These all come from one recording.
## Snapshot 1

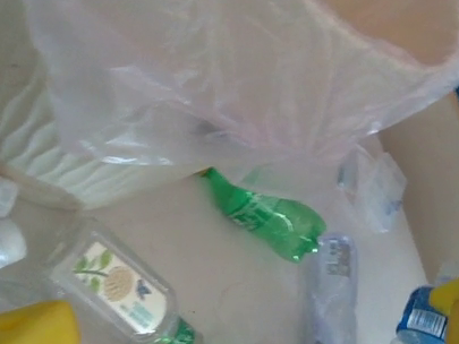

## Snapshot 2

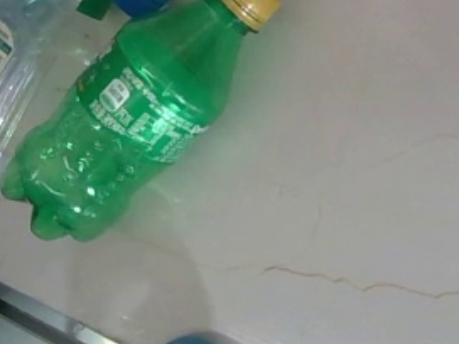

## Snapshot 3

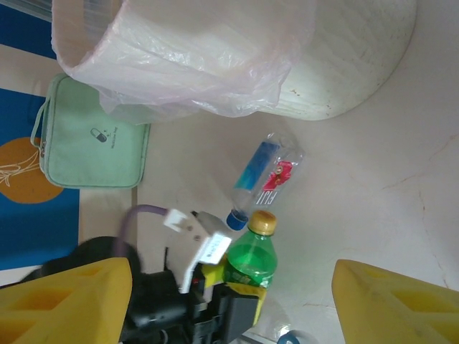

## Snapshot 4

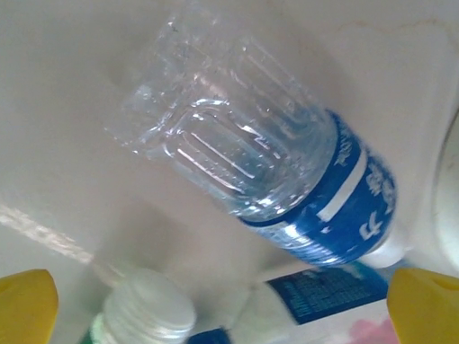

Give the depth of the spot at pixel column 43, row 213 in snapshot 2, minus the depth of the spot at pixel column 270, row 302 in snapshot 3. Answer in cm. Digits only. -11.0
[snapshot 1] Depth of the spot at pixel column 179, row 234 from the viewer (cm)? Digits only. 43.6
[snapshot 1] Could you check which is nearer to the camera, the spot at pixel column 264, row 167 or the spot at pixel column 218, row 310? spot at pixel column 264, row 167
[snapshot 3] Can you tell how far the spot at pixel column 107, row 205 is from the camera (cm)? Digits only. 78.5
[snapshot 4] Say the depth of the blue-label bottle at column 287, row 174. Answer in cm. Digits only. 14.7
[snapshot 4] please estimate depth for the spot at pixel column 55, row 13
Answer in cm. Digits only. 13.7
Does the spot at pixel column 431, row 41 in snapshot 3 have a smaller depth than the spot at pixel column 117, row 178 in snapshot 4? no
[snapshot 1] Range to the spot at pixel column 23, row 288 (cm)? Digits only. 30.1
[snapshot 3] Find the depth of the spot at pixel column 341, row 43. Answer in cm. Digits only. 22.7
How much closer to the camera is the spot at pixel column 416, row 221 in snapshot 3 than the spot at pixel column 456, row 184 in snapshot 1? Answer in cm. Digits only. 43.1
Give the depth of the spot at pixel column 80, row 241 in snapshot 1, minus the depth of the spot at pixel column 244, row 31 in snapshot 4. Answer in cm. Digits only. 14.7
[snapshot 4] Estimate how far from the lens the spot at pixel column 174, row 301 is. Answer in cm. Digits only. 16.6
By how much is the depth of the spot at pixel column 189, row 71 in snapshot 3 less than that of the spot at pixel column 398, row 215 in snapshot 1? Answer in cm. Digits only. 53.3
